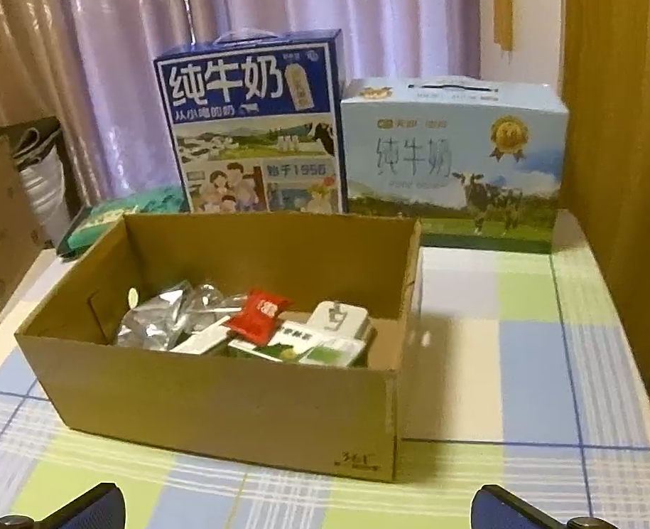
[request] How far is the spot at pixel 482,231 from where the picture was taken (centimeters)? Format: JSON
[reply] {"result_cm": 67.4}
[request] How far into the scene is the spot at pixel 105,421, counting from the camera (centimeters)? Format: JSON
[reply] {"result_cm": 45.1}
[request] If I'm looking through this camera, how far away is the spot at pixel 334,172 (centimeters)? Format: JSON
[reply] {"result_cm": 67.1}
[request] Next, the distance between the spot at pixel 334,172 and the spot at pixel 546,182. [centimeters] Format: JSON
[reply] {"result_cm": 26.5}
[request] Tell me: the spot at pixel 610,402 or the spot at pixel 346,156, which is nearer the camera? Format: JSON
[reply] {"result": "spot at pixel 610,402"}
[request] quick q: the spot at pixel 239,457 farther from cam than the spot at pixel 546,182? Format: JSON
[reply] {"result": false}
[request] Give me the direct distance from the spot at pixel 482,231 to the spot at pixel 239,457. [centimeters] Format: JSON
[reply] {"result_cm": 42.5}
[request] How far is the spot at pixel 346,156 to the spot at pixel 610,402 (centimeters)? Format: JSON
[reply] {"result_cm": 41.4}
